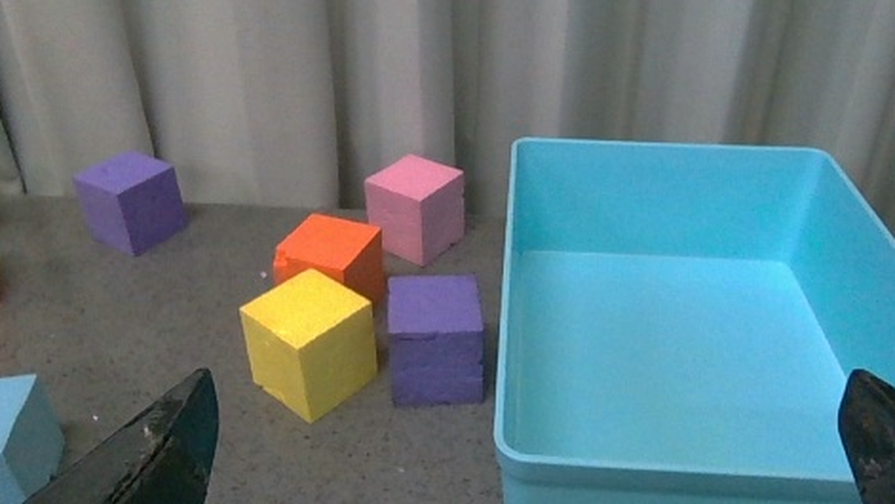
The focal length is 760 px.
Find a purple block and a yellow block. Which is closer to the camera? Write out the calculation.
Purple block: at (132, 202), depth ≈ 62.8 cm
Yellow block: at (308, 329), depth ≈ 45.2 cm
Comparison: 45.2 < 62.8
Closer: yellow block
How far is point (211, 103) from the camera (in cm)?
67.9
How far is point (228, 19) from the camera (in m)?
0.63
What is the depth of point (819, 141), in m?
0.67
